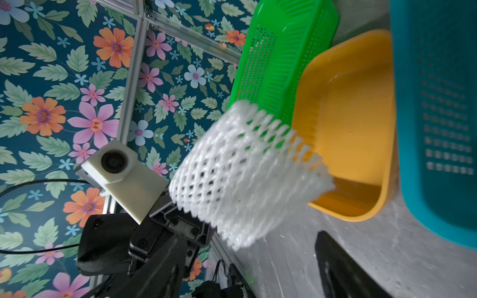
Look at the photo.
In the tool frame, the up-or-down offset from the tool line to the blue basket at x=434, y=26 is 11.3 cm up.
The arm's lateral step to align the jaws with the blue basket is 18.9 cm right.
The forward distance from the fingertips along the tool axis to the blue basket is 13.9 cm.
